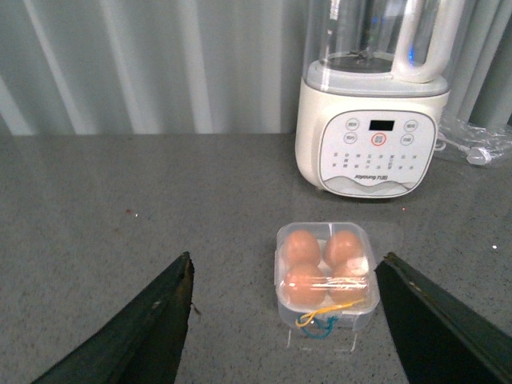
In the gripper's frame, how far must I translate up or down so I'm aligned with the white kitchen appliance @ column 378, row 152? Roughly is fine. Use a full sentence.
The TCP, moving up or down in the gripper's frame to center on the white kitchen appliance @ column 378, row 152, needs to go 10 centimeters down.
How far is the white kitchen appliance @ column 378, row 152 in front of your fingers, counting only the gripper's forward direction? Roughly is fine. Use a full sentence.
Ignoring sideways offset, the white kitchen appliance @ column 378, row 152 is ahead of the fingertips along the tool axis by 33 centimeters.
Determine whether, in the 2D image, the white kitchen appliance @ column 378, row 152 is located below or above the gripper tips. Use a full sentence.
The white kitchen appliance @ column 378, row 152 appears above the gripper tips in the 2D image.
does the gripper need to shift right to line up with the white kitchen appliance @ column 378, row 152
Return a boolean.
true
